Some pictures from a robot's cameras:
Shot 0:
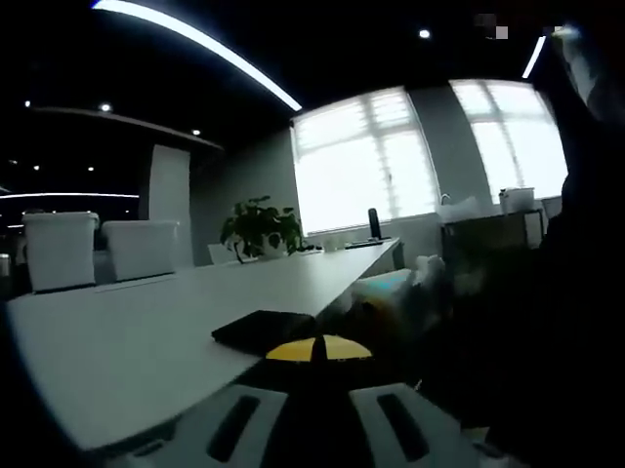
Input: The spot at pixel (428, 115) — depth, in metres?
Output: 2.02
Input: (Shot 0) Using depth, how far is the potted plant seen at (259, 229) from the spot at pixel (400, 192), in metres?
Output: 1.85
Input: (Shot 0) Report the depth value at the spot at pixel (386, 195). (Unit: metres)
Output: 2.32
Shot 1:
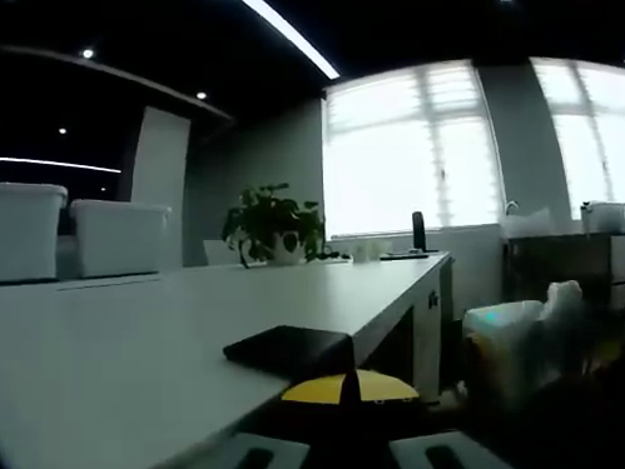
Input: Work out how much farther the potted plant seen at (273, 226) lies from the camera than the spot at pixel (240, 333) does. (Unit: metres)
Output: 0.83
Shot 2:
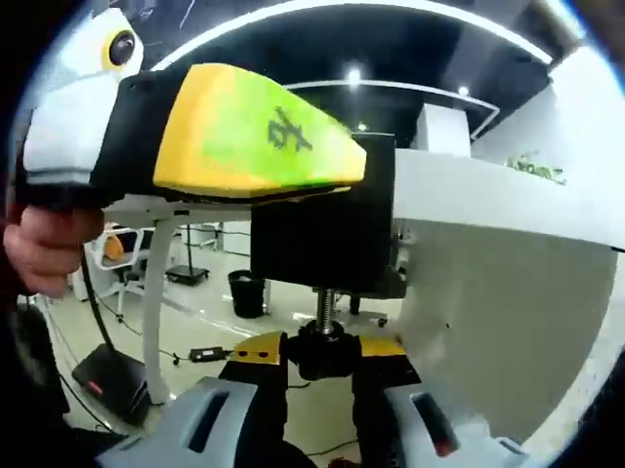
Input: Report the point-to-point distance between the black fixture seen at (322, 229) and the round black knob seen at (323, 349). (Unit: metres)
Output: 0.06
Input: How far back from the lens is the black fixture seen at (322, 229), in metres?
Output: 0.07
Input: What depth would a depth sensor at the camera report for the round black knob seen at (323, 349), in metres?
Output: 0.09
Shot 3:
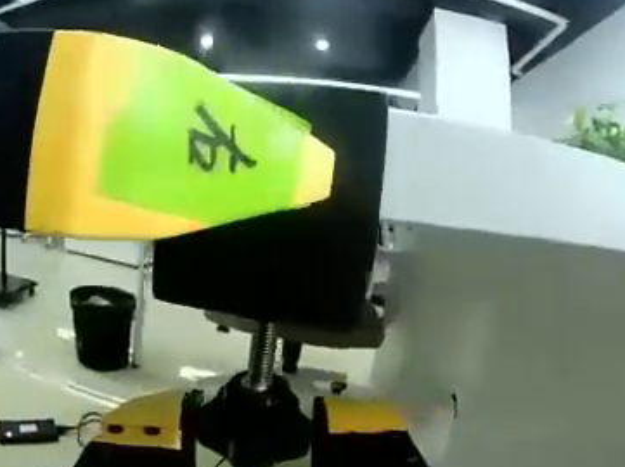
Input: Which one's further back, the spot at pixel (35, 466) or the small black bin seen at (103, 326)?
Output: small black bin seen at (103, 326)
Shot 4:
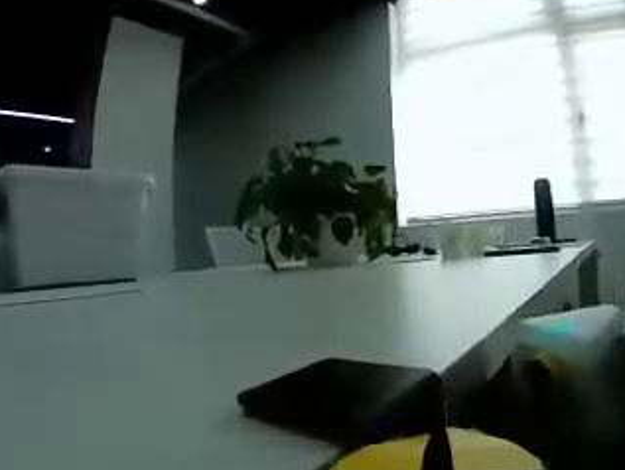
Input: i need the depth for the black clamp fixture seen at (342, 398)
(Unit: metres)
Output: 0.12
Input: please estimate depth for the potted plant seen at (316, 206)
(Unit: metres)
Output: 1.01
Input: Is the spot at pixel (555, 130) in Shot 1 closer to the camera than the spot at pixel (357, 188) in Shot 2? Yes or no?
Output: no
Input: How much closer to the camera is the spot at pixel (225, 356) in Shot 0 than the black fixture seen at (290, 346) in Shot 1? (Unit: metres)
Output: 0.03
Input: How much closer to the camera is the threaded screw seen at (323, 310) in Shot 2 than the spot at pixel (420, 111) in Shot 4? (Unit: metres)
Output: 2.52
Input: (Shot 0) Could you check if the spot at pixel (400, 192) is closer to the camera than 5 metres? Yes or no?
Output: yes
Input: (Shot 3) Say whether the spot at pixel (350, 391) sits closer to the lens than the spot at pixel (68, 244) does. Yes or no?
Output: yes
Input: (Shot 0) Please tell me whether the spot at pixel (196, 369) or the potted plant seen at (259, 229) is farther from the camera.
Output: potted plant seen at (259, 229)
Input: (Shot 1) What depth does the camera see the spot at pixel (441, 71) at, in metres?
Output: 2.17
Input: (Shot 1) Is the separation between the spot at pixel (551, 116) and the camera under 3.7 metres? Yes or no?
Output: yes
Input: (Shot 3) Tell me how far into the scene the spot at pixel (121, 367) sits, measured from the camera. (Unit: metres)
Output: 1.24
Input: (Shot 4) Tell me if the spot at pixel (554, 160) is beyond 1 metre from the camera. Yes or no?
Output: yes
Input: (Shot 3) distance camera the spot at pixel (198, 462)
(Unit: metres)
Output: 0.83
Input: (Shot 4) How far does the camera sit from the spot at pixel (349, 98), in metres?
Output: 2.96
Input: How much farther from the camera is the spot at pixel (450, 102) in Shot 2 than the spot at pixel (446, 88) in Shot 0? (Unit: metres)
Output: 0.62
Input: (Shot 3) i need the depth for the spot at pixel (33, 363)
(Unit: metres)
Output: 1.03
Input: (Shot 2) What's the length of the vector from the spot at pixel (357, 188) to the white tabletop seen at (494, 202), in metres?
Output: 0.05
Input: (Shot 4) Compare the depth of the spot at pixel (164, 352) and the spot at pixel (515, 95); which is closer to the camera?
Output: spot at pixel (164, 352)
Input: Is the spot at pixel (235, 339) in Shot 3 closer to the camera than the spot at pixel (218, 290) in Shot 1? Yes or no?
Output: no
